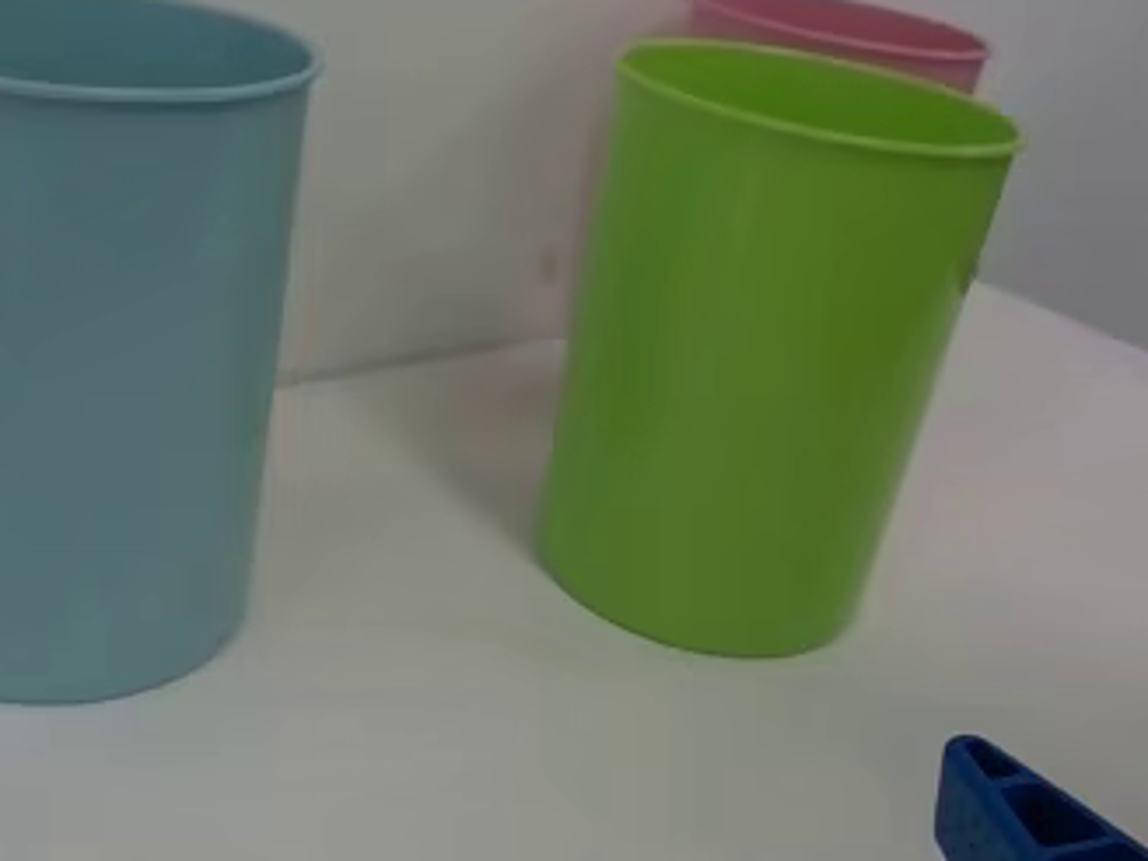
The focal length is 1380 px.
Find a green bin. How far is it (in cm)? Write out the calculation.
Pixel: (771, 344)
Edges: (577, 290), (938, 361)
Size in pixels = sqrt((938 - 577)^2 + (361 - 290)^2) = 368 px
Physical size ≈ 14.6 cm
Distance from the camera = focal length * physical size / size in pixels = 1380 * 14.6 / 368 = 54.8 cm
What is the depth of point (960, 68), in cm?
73.8
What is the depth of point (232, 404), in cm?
48.4
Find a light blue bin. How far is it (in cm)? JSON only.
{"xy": [57, 344], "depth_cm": 42.9}
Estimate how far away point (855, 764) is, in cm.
51.9
